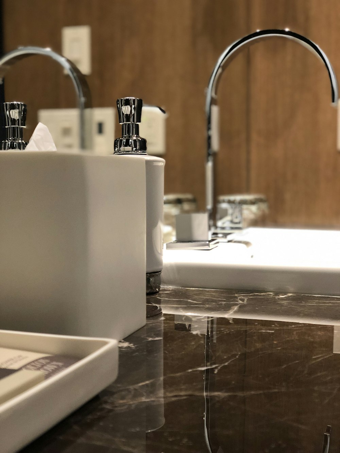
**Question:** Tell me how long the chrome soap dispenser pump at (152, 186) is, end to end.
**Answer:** 16.7 centimetres

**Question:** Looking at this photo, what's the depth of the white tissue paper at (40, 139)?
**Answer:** 64.1 centimetres

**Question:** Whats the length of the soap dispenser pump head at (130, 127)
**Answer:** 4.8 centimetres

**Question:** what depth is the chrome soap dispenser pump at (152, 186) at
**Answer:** 67.5 centimetres

